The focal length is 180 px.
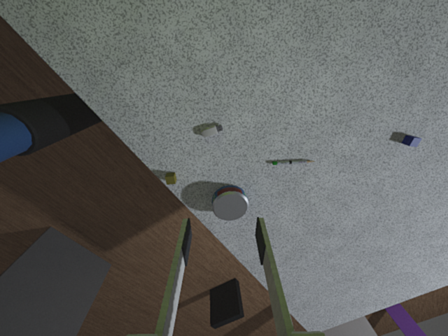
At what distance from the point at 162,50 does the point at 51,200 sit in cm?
162.6

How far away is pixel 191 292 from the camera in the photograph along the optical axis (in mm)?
2018

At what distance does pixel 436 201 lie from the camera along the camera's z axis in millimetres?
514

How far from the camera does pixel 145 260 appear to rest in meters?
1.72

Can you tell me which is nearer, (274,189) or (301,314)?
(274,189)

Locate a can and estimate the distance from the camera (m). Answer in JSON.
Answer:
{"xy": [230, 202], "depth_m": 0.408}

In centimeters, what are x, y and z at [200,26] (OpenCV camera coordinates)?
(-3.7, -22.3, 28.7)

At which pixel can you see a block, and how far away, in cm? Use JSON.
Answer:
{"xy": [171, 178], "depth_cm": 38.5}

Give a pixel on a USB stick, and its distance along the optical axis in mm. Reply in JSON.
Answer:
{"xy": [211, 130], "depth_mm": 355}

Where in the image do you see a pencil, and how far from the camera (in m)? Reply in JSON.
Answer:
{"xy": [291, 162], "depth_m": 0.405}

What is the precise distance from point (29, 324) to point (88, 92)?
5.288ft

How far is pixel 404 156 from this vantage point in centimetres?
43.3

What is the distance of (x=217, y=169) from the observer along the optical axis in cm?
40.7

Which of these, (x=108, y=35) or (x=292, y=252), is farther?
(x=292, y=252)

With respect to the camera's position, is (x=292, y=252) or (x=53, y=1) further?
(x=292, y=252)

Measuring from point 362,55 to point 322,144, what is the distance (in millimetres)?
170

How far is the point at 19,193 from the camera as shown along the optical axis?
1.29 m

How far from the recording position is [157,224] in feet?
5.02

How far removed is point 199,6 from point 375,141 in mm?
441

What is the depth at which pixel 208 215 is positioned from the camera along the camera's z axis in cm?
46.6

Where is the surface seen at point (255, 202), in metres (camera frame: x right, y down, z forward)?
(0.078, 0.087, 0.459)
